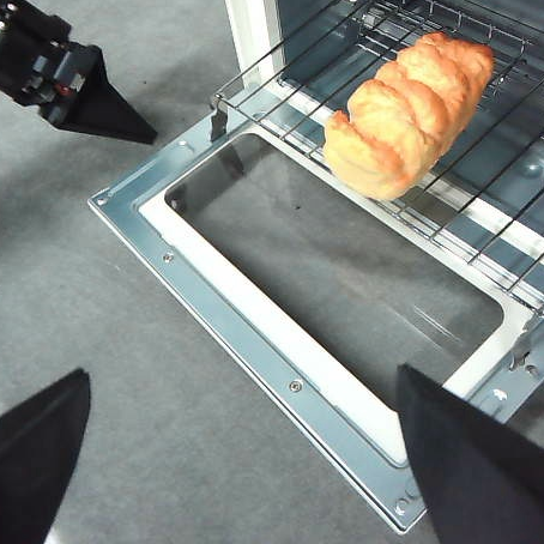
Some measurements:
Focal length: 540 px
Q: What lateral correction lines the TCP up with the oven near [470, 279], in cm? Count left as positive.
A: -13.5
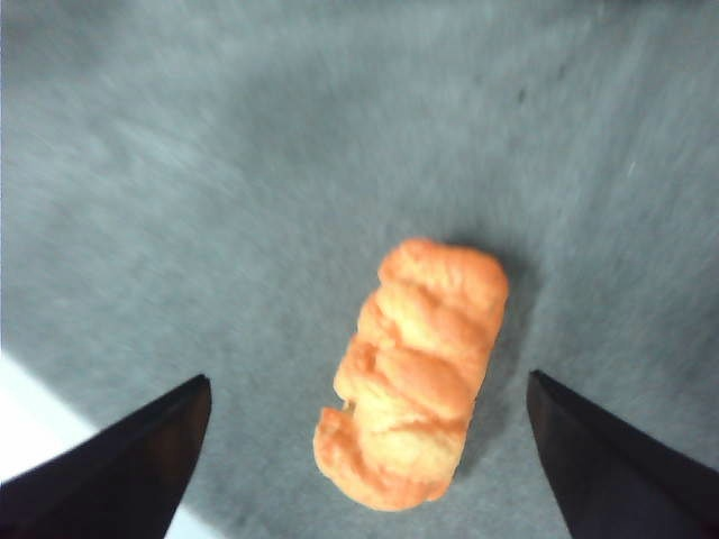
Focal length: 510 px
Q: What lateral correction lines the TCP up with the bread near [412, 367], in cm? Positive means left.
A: -1.6
